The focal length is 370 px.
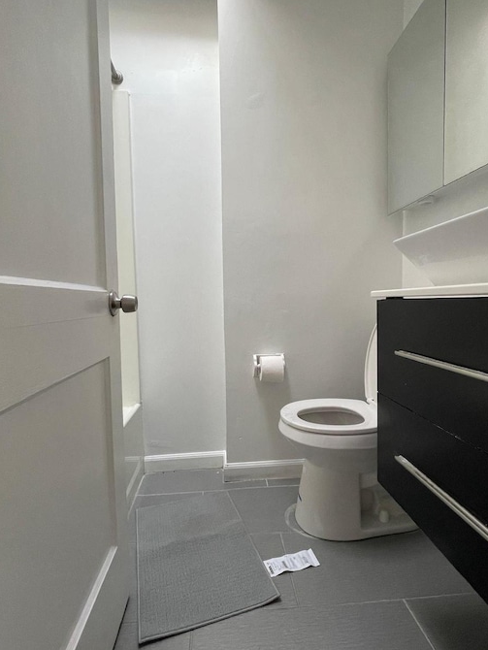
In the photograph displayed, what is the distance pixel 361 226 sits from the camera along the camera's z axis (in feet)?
5.95

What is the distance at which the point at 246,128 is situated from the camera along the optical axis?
1724 mm

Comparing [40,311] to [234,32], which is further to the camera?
[234,32]

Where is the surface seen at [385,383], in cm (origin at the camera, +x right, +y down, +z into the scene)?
(42, 17, 111)

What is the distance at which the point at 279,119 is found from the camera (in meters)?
1.73

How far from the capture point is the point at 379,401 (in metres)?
1.15

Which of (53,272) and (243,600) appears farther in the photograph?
(243,600)

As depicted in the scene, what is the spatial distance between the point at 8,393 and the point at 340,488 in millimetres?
1203

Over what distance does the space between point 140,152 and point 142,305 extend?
0.76 meters

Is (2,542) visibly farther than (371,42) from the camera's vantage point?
No

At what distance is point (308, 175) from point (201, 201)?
0.54m

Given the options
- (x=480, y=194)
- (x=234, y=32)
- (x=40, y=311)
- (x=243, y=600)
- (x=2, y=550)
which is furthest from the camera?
(x=234, y=32)

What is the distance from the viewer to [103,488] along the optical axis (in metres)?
0.89

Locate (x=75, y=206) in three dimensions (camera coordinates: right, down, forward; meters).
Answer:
(-0.34, -0.24, 0.75)

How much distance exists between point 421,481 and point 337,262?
44.9 inches

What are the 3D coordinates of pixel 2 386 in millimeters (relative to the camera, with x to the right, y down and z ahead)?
(-303, 77, 469)

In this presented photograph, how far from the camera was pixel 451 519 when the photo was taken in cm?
80

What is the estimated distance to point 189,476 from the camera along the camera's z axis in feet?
6.24

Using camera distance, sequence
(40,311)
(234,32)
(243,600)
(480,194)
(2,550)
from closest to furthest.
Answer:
(2,550) < (40,311) < (243,600) < (480,194) < (234,32)

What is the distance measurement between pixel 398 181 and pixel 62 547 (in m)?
1.78

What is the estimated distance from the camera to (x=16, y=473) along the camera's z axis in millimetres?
518

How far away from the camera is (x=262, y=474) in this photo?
185 centimetres

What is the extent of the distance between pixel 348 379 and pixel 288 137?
1.20 m
